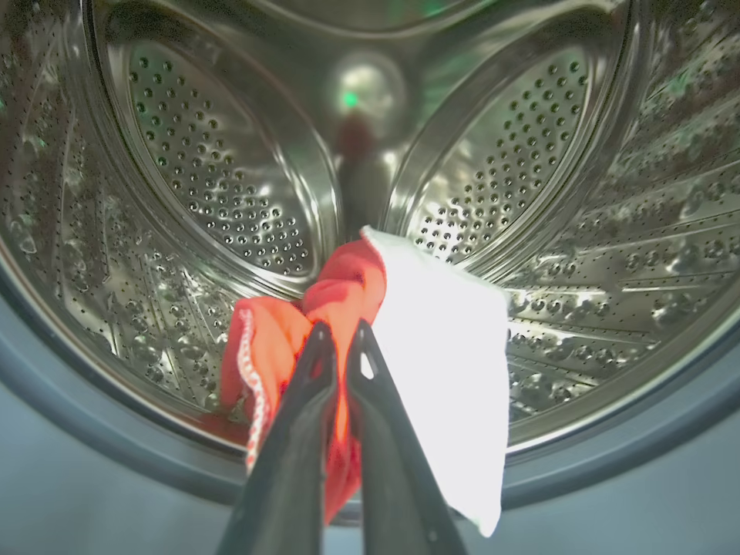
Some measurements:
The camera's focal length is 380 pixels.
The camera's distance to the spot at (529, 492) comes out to seven inches.
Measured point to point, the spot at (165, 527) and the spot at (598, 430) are eight inches apart.
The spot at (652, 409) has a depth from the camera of seven inches.
